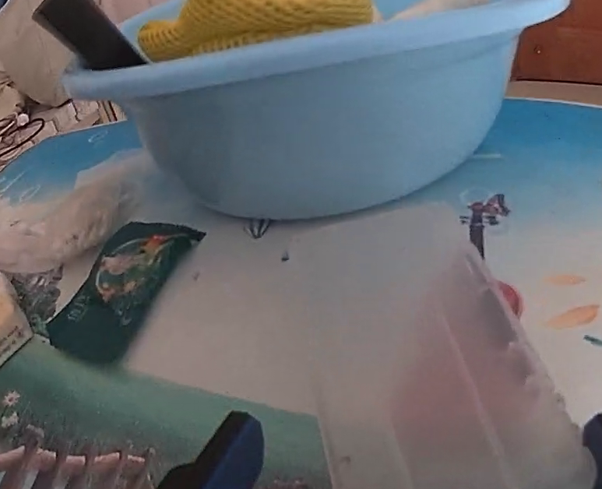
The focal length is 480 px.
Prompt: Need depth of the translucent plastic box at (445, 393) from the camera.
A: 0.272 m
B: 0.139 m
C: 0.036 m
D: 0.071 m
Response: B

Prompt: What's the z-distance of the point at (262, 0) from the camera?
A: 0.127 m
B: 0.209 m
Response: A

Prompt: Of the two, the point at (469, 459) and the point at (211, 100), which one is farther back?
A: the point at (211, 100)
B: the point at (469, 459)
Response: A

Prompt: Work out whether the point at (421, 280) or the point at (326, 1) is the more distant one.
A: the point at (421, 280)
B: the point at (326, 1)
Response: A

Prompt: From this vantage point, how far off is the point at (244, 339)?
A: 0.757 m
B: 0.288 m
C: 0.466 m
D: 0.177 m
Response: D

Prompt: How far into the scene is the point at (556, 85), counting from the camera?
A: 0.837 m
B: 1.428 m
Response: B

